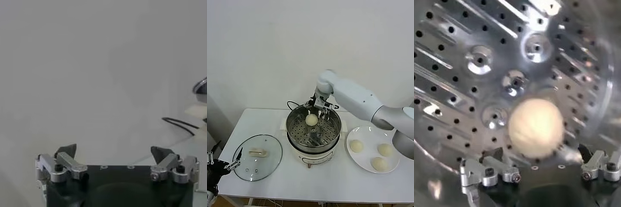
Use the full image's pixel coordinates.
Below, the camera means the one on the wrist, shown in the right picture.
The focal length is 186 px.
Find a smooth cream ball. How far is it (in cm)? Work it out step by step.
Position in the image: (535, 129)
Endpoints: (536, 98), (536, 158)
Size in the image = 158 - 98 = 60 px
Physical size: about 7.4 cm
Depth = focal length * physical size / size in the image = 186 * 7.4 / 60 = 22.9 cm
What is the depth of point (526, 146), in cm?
21.4
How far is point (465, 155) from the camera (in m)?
0.25
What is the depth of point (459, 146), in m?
0.24
